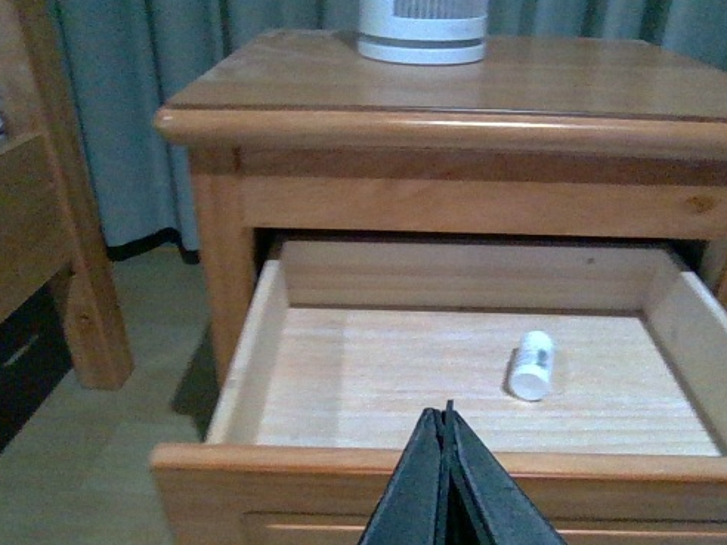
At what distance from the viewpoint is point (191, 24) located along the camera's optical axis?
1034mm

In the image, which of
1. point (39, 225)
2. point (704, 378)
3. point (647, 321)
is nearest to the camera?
point (704, 378)

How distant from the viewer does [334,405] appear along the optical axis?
1.362 ft

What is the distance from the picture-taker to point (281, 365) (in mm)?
449

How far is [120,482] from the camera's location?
74.6 cm

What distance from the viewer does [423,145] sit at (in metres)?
0.420

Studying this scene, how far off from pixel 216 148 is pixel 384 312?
0.194 m

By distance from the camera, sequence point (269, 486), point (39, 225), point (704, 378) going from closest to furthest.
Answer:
point (269, 486) < point (704, 378) < point (39, 225)

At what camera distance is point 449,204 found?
17.80 inches

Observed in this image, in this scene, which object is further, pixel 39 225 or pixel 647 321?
pixel 39 225

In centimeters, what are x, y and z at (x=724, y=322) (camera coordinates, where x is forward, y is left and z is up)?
(40.4, -25.5, -3.5)

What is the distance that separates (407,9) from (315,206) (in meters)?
0.243

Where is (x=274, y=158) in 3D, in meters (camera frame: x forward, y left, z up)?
(0.441, 0.065, 0.083)

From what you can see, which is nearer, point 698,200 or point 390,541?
point 390,541

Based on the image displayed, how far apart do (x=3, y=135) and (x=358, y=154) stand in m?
0.528

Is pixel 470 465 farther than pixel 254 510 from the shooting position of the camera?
No

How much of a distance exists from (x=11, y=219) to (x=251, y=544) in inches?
22.69

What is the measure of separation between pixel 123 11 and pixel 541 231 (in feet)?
2.946

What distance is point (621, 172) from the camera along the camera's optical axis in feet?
1.428

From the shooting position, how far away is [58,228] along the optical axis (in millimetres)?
782

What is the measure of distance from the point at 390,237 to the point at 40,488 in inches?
22.63

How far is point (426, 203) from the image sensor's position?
1.485 feet

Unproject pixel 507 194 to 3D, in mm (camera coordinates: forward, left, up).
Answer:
(447, -109, 59)
